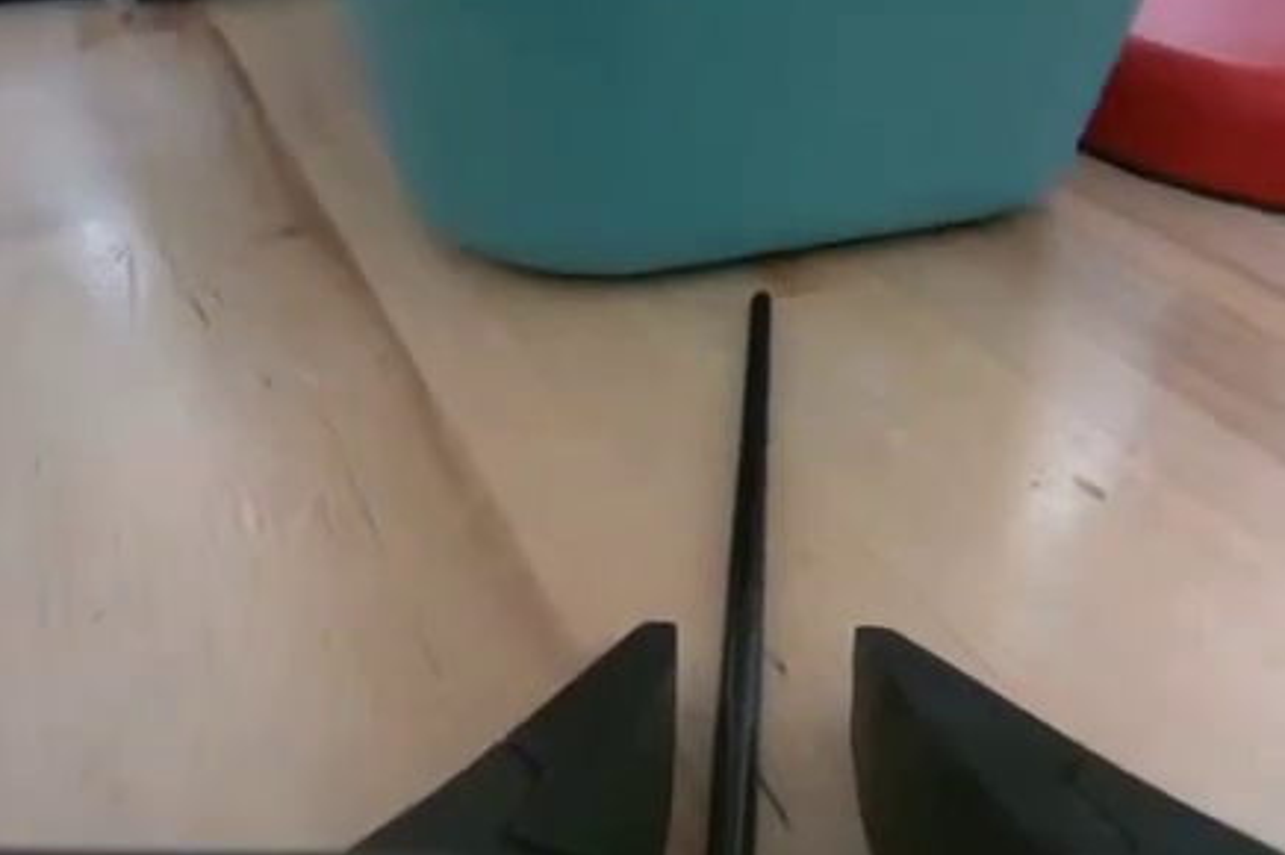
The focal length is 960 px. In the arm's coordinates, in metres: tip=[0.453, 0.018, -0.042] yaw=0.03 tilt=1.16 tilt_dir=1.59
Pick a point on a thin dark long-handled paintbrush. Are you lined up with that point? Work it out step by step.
Thin dark long-handled paintbrush: pixel (744, 558)
Where the gripper would land, going straight down: (768, 735)
Offset right in the picture ≈ -0.002 m
Offset up in the picture ≈ 0.029 m
Picture right, in the arm's axes = (cos(yaw), sin(yaw)) = (cos(0.03), sin(0.03)) = (1.000, 0.030)
Picture up, in the arm's axes = (-sin(yaw), cos(yaw)) = (-0.030, 1.000)
Move = offset right × picture right + offset up × picture up = -0.002 × (1.000, 0.030) + 0.029 × (-0.030, 1.000) = (-0.003, 0.029) m
Target = tip + move = (0.453, 0.018) + (-0.003, 0.029) = (0.450, 0.047) m
Distance to move = √((-0.003)² + 0.029²) = 0.029 m
Lined up (within 0.02 m)? 0.029 ≥ 0.02, so no
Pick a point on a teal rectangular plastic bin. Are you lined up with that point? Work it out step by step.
Teal rectangular plastic bin: pixel (741, 101)
Where the gripper would land, going straight down: (768, 735)
Offset right in the picture ≈ 0.000 m
Offset up in the picture ≈ 0.120 m
Picture right, in the arm's axes = (cos(yaw), sin(yaw)) = (cos(0.03), sin(0.03)) = (1.000, 0.030)
Picture up, in the arm's axes = (-sin(yaw), cos(yaw)) = (-0.030, 1.000)
Move = offset right × picture right + offset up × picture up = 0.000 × (1.000, 0.030) + 0.120 × (-0.030, 1.000) = (-0.004, 0.120) m
Target = tip + move = (0.453, 0.018) + (-0.004, 0.120) = (0.449, 0.138) m
Distance to move = √((-0.004)² + 0.120²) = 0.120 m
Lined up (within 0.02 m)? 0.120 ≥ 0.02, so no
